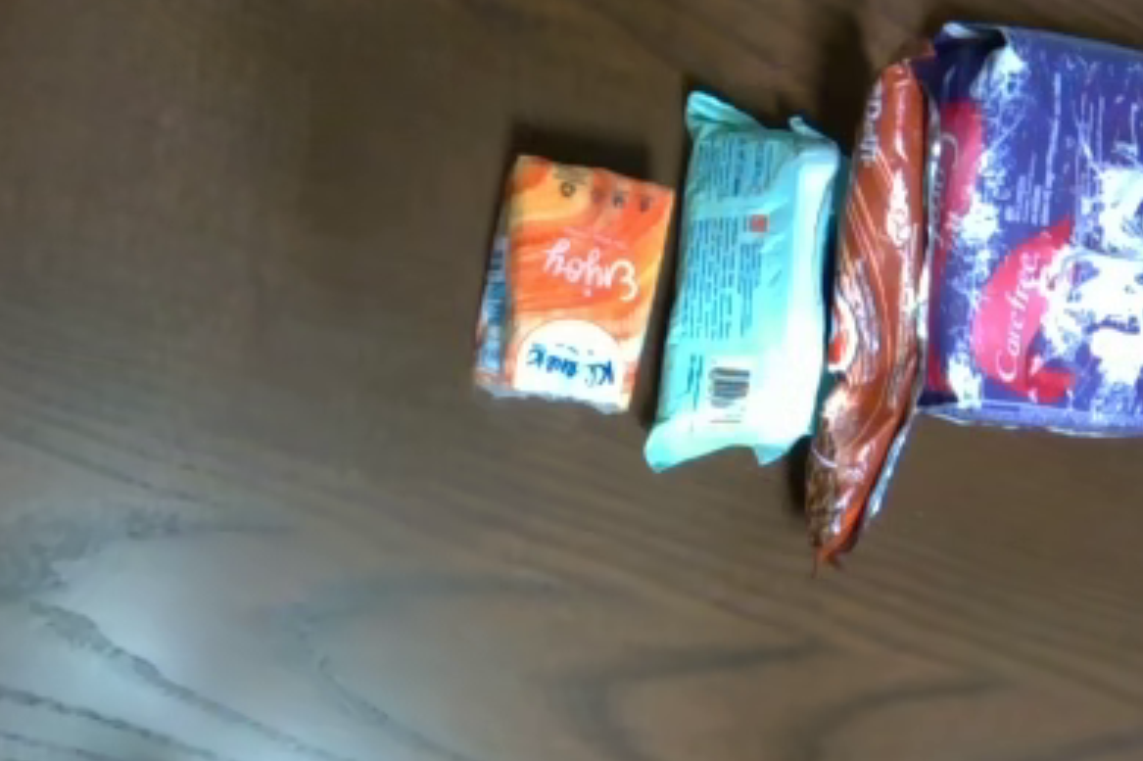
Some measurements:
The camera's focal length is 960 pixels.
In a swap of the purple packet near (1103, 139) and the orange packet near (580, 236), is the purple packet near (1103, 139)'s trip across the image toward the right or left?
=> left
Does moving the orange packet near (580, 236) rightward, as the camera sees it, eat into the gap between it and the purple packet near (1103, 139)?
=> yes
